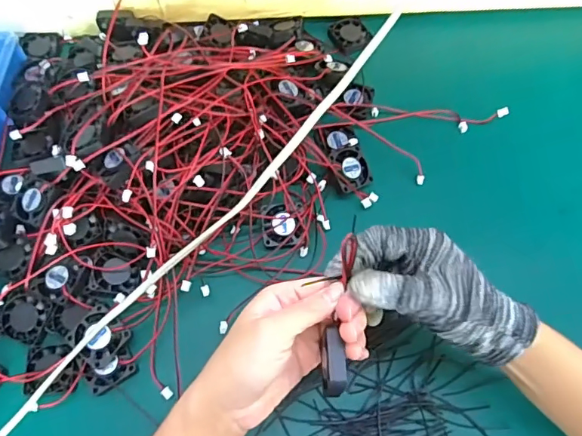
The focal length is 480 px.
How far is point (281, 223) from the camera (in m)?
0.43
